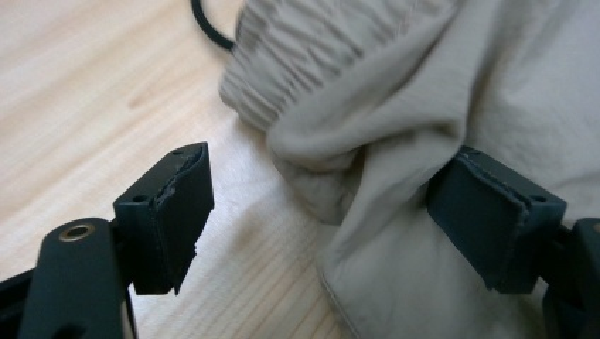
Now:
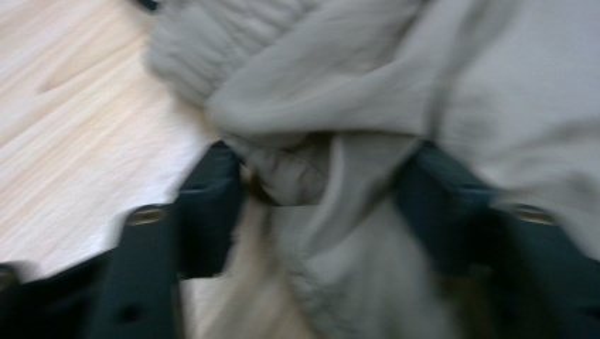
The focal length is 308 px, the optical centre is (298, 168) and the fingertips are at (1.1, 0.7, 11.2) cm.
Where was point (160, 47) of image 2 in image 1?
[234, 81]
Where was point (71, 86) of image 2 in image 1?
[156, 104]
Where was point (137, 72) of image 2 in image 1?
[210, 95]
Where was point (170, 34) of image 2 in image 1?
[243, 72]
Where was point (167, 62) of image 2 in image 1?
[239, 95]
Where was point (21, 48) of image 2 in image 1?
[118, 71]
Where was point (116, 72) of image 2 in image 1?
[193, 94]
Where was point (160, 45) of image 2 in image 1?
[234, 80]
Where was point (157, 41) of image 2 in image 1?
[231, 76]
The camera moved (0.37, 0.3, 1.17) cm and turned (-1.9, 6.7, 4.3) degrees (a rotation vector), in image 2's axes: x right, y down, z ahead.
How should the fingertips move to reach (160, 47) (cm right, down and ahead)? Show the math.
Same point in image 1: (234, 81)
Lens distortion: small, but the point shifts too little to triangulate reliably
Estimated depth ≈ 10.5 cm
Right of the camera = (x - centre x) × depth / focal length = (160 - 298) × 10.5 / 308 = -4.7 cm
Down from the camera = (y - centre y) × depth / focal length = (47 - 168) × 10.5 / 308 = -4.1 cm
Offset = (right, down, depth) - fingertips = (-4.7, -4.1, 10.5) - (1.1, 0.7, 11.2) = (-5.8, -4.8, -0.7) cm
If I closed now, would that point be between the fingertips? no
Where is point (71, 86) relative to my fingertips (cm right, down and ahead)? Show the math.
Same point in image 1: (156, 104)
Lens distortion: small, but the point shifts too little to triangulate reliably
Estimated depth ≈ 11.9 cm
Right of the camera = (x - centre x) × depth / focal length = (71 - 298) × 11.9 / 308 = -8.8 cm
Down from the camera = (y - centre y) × depth / focal length = (86 - 168) × 11.9 / 308 = -3.2 cm
Offset = (right, down, depth) - fingertips = (-8.8, -3.2, 11.9) - (1.1, 0.7, 11.2) = (-9.9, -3.9, 0.7) cm
If I closed now, would that point be between the fingertips? no
